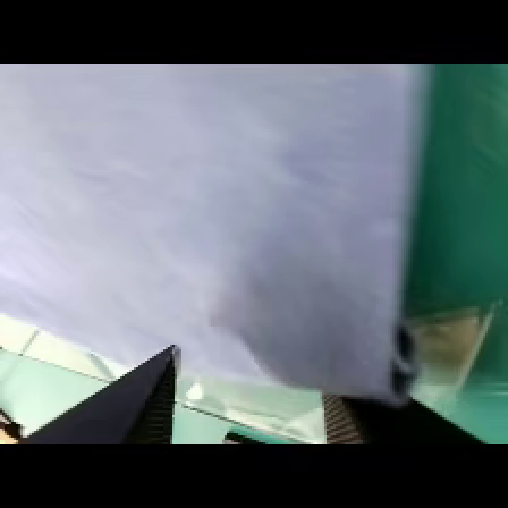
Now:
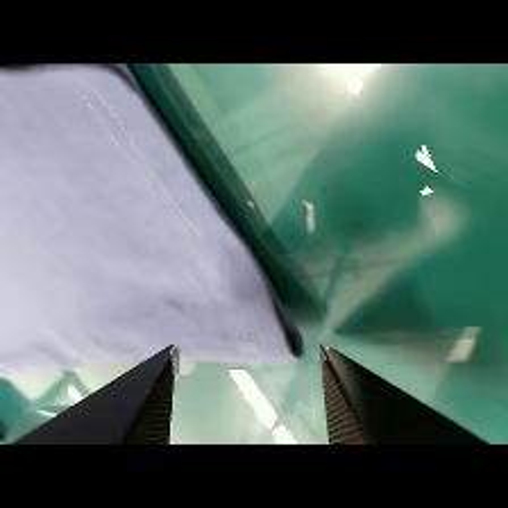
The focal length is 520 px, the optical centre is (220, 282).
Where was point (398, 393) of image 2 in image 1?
on the gripper
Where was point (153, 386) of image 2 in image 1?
on the gripper
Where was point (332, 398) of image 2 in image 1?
on the gripper
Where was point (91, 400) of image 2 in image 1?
on the gripper
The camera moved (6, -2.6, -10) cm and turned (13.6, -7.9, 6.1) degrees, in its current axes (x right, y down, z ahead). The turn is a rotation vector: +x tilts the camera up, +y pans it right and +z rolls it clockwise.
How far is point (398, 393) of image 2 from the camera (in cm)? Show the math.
Match in image 1: it moves with the camera, so can't triangulate
Estimated depth ≈ 12.9 cm
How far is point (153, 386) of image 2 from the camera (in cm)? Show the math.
Match in image 1: it moves with the camera, so can't triangulate
Estimated depth ≈ 13.6 cm
